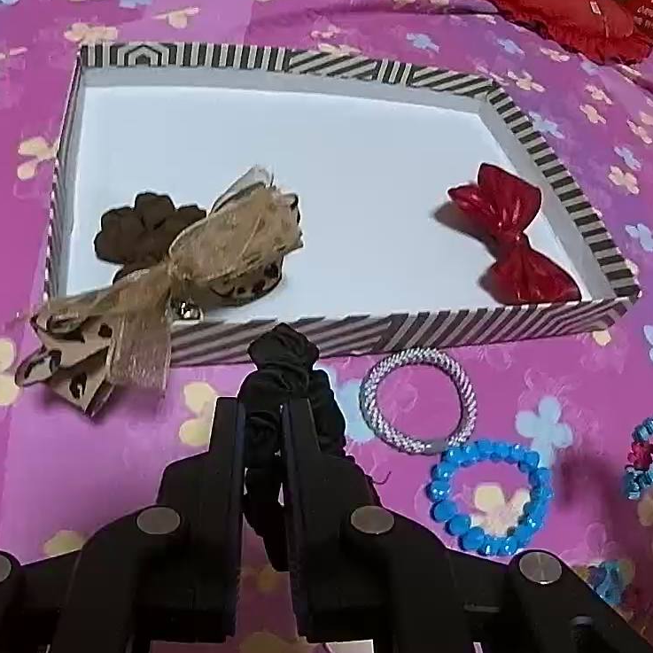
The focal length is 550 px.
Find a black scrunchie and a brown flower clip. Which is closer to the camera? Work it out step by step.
Black scrunchie: at (288, 383), depth ≈ 13.4 cm
Brown flower clip: at (146, 232), depth ≈ 25.9 cm
Comparison: 13.4 < 25.9
Closer: black scrunchie
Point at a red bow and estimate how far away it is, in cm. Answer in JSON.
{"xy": [509, 232], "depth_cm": 30.8}
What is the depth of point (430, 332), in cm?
25.0
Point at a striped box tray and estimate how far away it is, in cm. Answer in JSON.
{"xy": [532, 321], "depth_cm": 26.4}
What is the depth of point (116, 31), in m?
0.387
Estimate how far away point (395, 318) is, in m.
0.233
